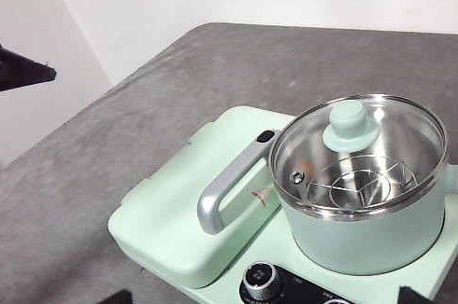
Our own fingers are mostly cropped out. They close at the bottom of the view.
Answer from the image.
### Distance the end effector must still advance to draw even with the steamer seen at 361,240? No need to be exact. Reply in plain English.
About 211 mm.

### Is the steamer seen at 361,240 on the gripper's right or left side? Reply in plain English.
The steamer seen at 361,240? right.

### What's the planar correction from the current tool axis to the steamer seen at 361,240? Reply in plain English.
It's 80 mm right and 85 mm down in the gripper's frame.

